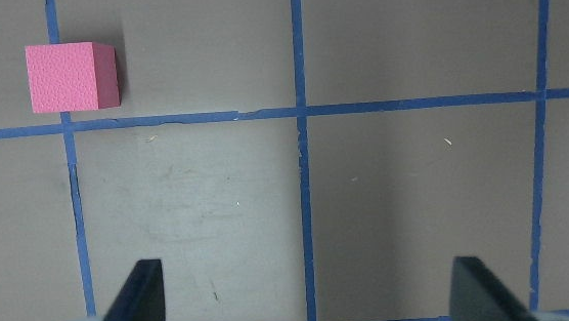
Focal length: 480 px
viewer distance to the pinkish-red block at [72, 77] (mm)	421
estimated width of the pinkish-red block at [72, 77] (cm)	7.6
